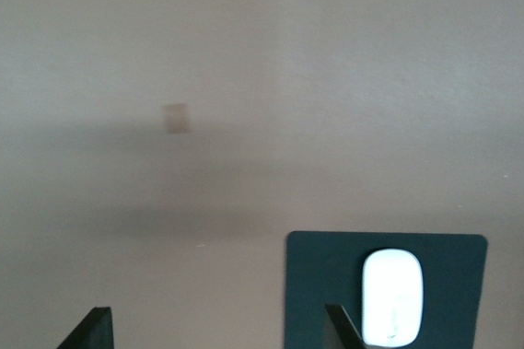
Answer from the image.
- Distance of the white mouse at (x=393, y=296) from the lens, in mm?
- Somewhere near 361 mm.
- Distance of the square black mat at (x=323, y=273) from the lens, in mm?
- Somewhere near 380 mm.
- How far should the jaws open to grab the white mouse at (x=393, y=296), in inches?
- I'd estimate 2.4 in.
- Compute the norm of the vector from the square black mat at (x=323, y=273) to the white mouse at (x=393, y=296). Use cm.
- About 7.2 cm.
